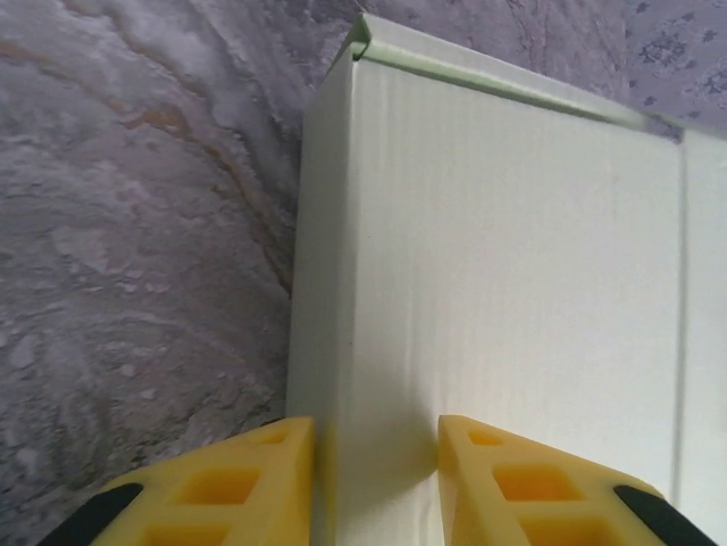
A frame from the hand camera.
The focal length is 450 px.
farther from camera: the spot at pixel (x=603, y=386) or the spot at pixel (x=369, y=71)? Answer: the spot at pixel (x=603, y=386)
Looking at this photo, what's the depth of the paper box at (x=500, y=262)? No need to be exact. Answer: 11 cm
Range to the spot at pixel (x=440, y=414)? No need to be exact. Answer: 10 cm
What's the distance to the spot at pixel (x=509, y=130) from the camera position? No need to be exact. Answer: 11 cm
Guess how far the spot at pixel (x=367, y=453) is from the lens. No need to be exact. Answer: 9 cm
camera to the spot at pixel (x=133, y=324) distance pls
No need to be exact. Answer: 9 cm
